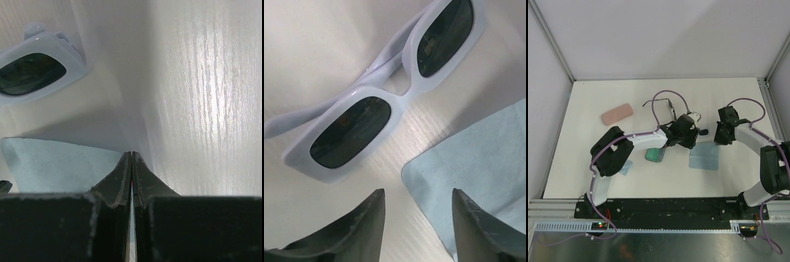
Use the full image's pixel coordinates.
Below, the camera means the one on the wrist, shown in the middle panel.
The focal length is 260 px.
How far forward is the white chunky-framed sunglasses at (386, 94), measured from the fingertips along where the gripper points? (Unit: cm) 3.6 cm in the pointing direction.
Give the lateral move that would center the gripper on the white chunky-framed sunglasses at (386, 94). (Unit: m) 0.017 m to the left, roughly.
